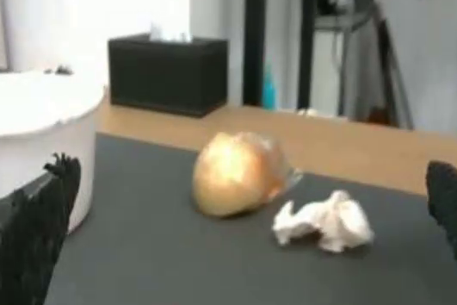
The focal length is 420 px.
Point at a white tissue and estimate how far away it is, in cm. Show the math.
Pixel: (339, 218)
Edge pixels: (274, 235), (365, 215)
Size in the image = sqrt((365 - 274)^2 + (235 - 215)^2) = 93 px
Actual size: about 8.2 cm
Distance from the camera = focal length * actual size / size in the image = 420 * 8.2 / 93 = 37.0 cm
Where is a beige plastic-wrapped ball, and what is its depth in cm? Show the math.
Pixel: (236, 179)
Edge pixels: (193, 190), (272, 155)
Size in the image = sqrt((272 - 193)^2 + (190 - 155)^2) = 86 px
Actual size: about 8.9 cm
Distance from the camera = focal length * actual size / size in the image = 420 * 8.9 / 86 = 43.5 cm
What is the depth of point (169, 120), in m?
0.761
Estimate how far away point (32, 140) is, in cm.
33.7
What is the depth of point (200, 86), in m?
0.779
